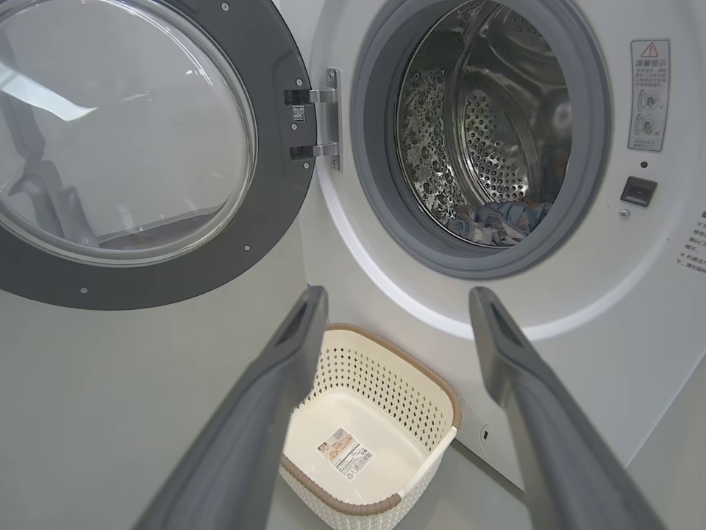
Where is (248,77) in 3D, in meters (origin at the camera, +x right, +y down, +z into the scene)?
(-0.131, -0.236, 0.481)

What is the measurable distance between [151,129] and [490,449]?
0.62 meters

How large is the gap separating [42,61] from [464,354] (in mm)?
568

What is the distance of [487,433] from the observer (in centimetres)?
51.2

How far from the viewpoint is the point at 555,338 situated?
1.224 ft

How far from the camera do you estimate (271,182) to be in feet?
1.80

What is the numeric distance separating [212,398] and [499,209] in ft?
2.19

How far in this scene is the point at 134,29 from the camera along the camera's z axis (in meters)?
0.38

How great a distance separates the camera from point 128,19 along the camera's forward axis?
1.222 feet

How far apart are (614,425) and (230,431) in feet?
1.47

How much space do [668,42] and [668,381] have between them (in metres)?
0.29

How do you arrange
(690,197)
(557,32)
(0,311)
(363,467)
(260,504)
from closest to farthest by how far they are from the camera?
(260,504) < (690,197) < (557,32) < (363,467) < (0,311)

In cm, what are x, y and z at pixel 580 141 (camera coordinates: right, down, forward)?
(20.8, -11.3, 31.4)

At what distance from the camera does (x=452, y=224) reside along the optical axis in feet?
2.03

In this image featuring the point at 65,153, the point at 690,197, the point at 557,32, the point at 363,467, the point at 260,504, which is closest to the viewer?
the point at 260,504

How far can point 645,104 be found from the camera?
272 mm

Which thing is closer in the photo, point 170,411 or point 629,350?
point 629,350

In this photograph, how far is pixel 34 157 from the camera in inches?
15.33

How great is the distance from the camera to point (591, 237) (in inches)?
13.16

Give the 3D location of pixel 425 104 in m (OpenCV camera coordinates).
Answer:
(0.162, -0.352, 0.802)

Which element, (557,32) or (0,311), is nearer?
(557,32)

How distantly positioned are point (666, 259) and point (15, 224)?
25.03 inches

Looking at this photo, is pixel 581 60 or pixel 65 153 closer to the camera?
pixel 581 60
